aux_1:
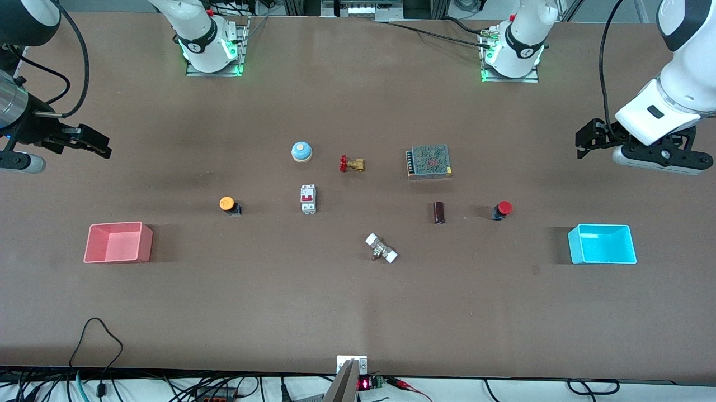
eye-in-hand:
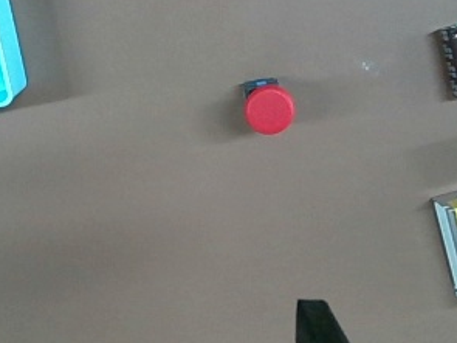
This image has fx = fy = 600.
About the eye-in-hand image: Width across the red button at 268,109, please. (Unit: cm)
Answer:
4.0cm
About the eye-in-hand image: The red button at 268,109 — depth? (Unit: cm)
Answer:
47.1cm
